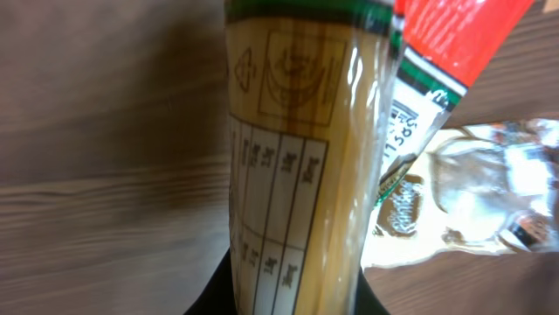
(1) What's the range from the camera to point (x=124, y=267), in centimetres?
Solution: ~25.3 centimetres
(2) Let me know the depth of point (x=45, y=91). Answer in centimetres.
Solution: ~20.5 centimetres
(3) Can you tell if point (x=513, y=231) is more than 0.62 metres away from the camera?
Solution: nope
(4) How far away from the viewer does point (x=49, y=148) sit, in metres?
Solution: ~0.215 metres
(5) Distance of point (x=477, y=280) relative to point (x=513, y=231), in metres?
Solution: ~0.092 metres
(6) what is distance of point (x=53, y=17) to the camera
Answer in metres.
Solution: ~0.195 metres
